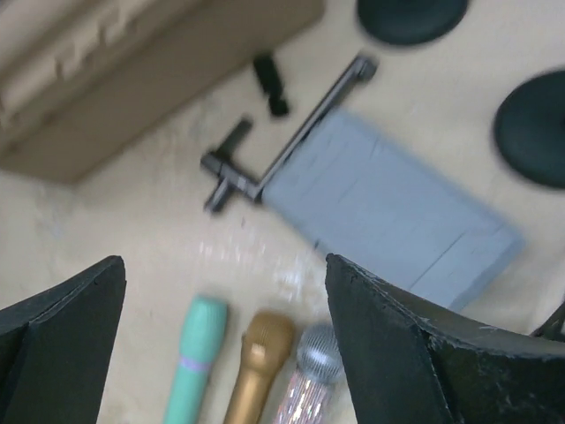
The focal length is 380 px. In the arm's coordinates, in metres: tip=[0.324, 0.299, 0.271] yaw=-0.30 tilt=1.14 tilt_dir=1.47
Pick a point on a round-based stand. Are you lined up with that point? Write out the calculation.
Round-based stand: pixel (543, 128)
Where the gripper would land if lowered straight down: (327, 311)
Offset right in the image ~ 0.196 m
Offset up in the image ~ 0.145 m
Image right, in the arm's axes = (cos(yaw), sin(yaw)) = (cos(-0.30), sin(-0.30)) = (0.955, -0.296)
Image up, in the arm's axes = (-sin(yaw), cos(yaw)) = (0.296, 0.955)
Move = offset right * image right + offset up * image up = 0.196 * (0.955, -0.296) + 0.145 * (0.296, 0.955) = (0.230, 0.080) m
Goal = tip + move = (0.324, 0.299) + (0.230, 0.080) = (0.554, 0.379) m
Distance to move = sqrt(0.230**2 + 0.080**2) = 0.244 m
Lined up (within 0.02 m)? 0.244 >= 0.02, so no
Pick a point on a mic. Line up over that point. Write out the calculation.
Mic: pixel (270, 333)
Where the gripper would land if lowered straight down: (327, 311)
Offset right in the image ~ -0.048 m
Offset up in the image ~ -0.020 m
Image right, in the arm's axes = (cos(yaw), sin(yaw)) = (cos(-0.30), sin(-0.30)) = (0.955, -0.296)
Image up, in the arm's axes = (-sin(yaw), cos(yaw)) = (0.296, 0.955)
Move = offset right * image right + offset up * image up = -0.048 * (0.955, -0.296) + (-0.020) * (0.296, 0.955) = (-0.052, -0.005) m
Goal = tip + move = (0.324, 0.299) + (-0.052, -0.005) = (0.272, 0.294) m
Distance to move = sqrt((-0.052)**2 + (-0.005)**2) = 0.052 m
Already lined up (within 0.02 m)? 0.052 >= 0.02, so no
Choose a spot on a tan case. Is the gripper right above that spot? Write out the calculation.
Tan case: pixel (31, 83)
Where the gripper would land if lowered straight down: (327, 311)
Offset right in the image ~ -0.205 m
Offset up in the image ~ 0.187 m
Image right, in the arm's axes = (cos(yaw), sin(yaw)) = (cos(-0.30), sin(-0.30)) = (0.955, -0.296)
Image up, in the arm's axes = (-sin(yaw), cos(yaw)) = (0.296, 0.955)
Move = offset right * image right + offset up * image up = -0.205 * (0.955, -0.296) + 0.187 * (0.296, 0.955) = (-0.140, 0.239) m
Goal = tip + move = (0.324, 0.299) + (-0.140, 0.239) = (0.184, 0.538) m
Distance to move = sqrt((-0.140)**2 + 0.239**2) = 0.277 m
Lined up (within 0.02 m)? 0.277 >= 0.02, so no
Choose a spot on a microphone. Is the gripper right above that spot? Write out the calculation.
Microphone: pixel (202, 333)
Where the gripper would land if lowered straight down: (327, 311)
Offset right in the image ~ -0.118 m
Offset up in the image ~ -0.021 m
Image right, in the arm's axes = (cos(yaw), sin(yaw)) = (cos(-0.30), sin(-0.30)) = (0.955, -0.296)
Image up, in the arm's axes = (-sin(yaw), cos(yaw)) = (0.296, 0.955)
Move = offset right * image right + offset up * image up = -0.118 * (0.955, -0.296) + (-0.021) * (0.296, 0.955) = (-0.119, 0.015) m
Goal = tip + move = (0.324, 0.299) + (-0.119, 0.015) = (0.205, 0.314) m
Distance to move = sqrt((-0.119)**2 + 0.015**2) = 0.120 m
Lined up (within 0.02 m)? 0.120 >= 0.02, so no
